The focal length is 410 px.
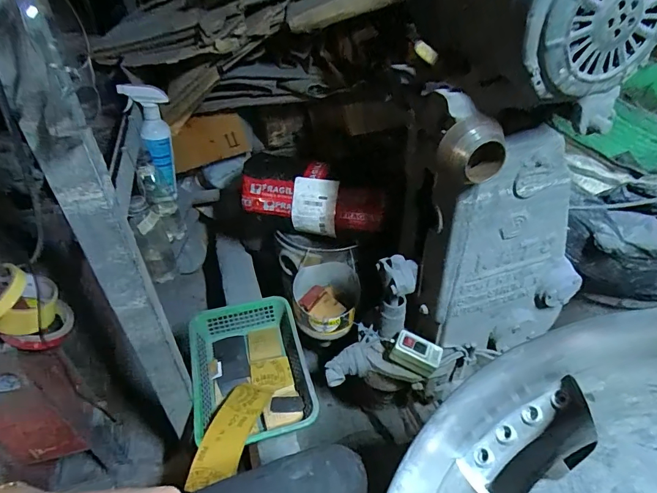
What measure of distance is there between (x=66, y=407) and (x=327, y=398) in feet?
1.81

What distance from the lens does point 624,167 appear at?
28.99 inches

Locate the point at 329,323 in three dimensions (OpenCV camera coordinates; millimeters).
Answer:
(2, 157, 844)

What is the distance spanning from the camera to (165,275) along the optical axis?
760mm

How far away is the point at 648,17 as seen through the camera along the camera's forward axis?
39.6 cm

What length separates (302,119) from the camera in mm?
1035

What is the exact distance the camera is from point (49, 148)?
1.392ft

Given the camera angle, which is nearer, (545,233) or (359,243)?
(545,233)

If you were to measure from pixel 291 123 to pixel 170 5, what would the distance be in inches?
15.84

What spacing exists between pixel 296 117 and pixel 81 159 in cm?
65.4

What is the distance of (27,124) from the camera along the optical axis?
40.7cm

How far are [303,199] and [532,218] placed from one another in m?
0.45

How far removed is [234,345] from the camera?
88.8 centimetres

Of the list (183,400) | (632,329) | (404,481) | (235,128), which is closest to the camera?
(632,329)

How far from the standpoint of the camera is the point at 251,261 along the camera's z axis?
45.00 inches

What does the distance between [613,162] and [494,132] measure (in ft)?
1.36

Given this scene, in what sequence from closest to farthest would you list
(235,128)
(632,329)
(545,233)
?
(632,329) < (545,233) < (235,128)

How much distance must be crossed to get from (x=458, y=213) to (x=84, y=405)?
0.71 m

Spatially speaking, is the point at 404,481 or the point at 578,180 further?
the point at 578,180

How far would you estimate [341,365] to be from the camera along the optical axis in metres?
0.79

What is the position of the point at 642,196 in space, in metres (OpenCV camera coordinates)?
(0.538, -0.086, 0.706)

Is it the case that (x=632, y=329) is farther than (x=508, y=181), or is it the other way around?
(x=508, y=181)

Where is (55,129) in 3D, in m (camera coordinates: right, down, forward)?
(-0.253, -0.108, 0.382)
